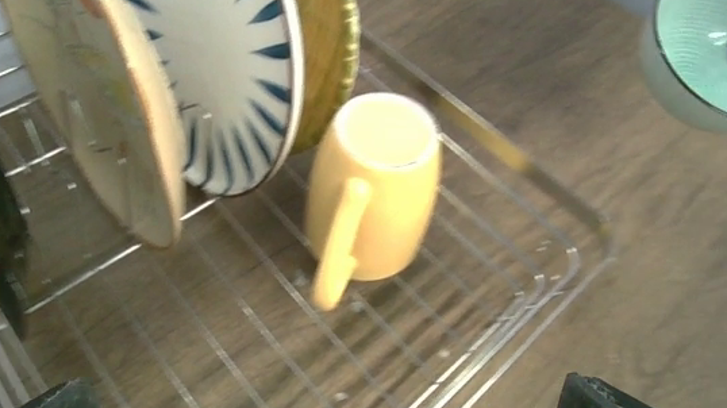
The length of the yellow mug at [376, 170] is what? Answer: 4.7 inches
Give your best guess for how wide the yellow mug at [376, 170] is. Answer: 2.9 inches
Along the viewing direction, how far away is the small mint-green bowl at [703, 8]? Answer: 13.0 inches
